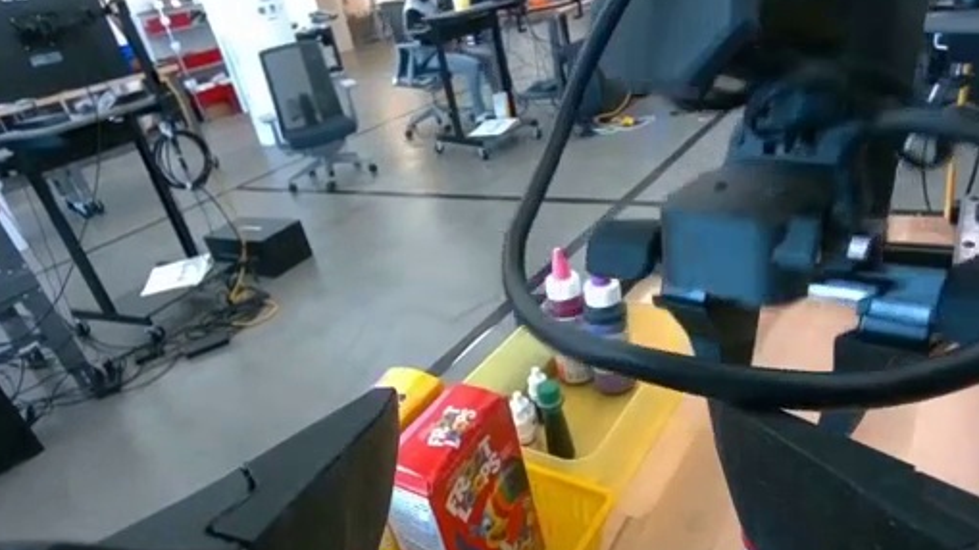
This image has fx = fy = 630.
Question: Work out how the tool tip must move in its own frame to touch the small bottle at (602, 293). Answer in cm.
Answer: 6.3 to the right / 9.5 down / 35.1 forward

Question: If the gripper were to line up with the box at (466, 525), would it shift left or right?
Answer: left

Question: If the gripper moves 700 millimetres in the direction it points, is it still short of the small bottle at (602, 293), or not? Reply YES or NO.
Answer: NO

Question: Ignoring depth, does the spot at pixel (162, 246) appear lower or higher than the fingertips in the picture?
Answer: higher

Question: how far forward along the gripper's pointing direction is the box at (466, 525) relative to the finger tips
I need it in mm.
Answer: 163

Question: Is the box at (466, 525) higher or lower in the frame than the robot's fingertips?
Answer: lower

